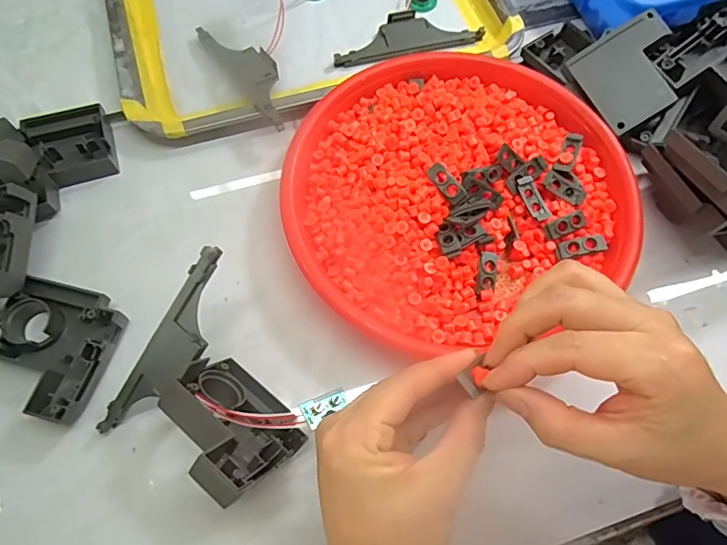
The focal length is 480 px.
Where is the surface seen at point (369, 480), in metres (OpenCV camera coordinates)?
(0.003, 0.083, 0.191)

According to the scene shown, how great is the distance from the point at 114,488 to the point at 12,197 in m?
0.20

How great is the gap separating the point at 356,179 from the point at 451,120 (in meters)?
0.09

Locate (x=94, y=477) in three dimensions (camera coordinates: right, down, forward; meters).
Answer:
(-0.167, 0.127, 0.296)

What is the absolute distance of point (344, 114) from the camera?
1.268 feet

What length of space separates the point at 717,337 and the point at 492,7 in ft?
1.11

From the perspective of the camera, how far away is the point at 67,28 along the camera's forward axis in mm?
439

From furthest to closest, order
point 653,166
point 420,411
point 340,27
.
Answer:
point 340,27 → point 653,166 → point 420,411

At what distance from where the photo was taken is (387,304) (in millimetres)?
315

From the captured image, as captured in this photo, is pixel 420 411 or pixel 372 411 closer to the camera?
pixel 372 411

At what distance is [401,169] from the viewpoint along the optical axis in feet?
1.16

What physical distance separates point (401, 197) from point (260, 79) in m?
0.16

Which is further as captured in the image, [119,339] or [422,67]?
[422,67]

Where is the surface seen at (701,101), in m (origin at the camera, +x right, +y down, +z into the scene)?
(0.272, -0.137, 0.385)

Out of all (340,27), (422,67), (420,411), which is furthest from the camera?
(340,27)

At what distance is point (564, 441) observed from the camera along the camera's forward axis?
0.646 ft

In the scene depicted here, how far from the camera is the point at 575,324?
0.20 metres

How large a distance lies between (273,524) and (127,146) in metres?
0.31

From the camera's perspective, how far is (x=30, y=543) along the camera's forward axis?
0.29 meters

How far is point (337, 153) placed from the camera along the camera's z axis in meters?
0.37

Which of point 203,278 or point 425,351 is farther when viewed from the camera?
point 425,351

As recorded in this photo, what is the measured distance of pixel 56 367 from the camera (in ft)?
1.03

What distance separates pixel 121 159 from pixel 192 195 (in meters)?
0.07
